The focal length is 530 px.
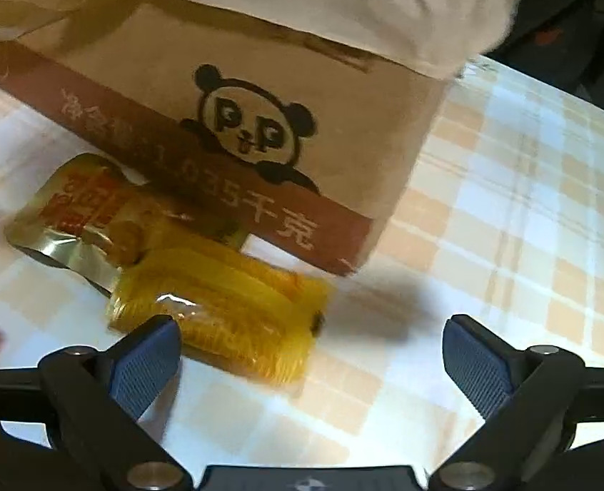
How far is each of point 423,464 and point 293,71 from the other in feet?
0.425

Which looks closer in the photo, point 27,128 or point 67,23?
point 67,23

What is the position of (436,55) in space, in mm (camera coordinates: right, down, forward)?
(36, -50, 132)

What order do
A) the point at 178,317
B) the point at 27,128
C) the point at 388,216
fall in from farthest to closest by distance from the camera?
the point at 27,128
the point at 388,216
the point at 178,317

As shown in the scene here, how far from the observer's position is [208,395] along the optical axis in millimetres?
162

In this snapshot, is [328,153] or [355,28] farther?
[328,153]

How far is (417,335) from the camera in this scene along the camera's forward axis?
0.193 m

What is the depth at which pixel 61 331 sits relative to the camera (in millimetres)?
165

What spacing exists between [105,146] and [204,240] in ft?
0.226

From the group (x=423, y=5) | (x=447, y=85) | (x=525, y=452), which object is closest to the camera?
(x=525, y=452)

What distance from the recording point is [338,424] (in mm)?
164

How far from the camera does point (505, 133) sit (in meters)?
0.304

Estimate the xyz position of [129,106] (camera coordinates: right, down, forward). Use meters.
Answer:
(-0.068, -0.053, 0.197)

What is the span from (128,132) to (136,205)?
3.1 centimetres

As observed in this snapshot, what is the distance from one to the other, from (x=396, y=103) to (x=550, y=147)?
210 mm

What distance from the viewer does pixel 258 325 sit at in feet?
0.566

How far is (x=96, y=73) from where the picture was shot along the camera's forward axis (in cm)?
19.4

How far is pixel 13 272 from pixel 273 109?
0.111m

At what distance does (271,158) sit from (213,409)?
85 mm

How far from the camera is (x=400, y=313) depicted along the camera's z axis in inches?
7.78

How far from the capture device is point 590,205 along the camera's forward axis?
273 millimetres

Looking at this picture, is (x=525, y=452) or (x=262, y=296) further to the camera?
(x=262, y=296)

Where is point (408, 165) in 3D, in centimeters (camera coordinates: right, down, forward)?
(3.4, -2.6, 16.8)
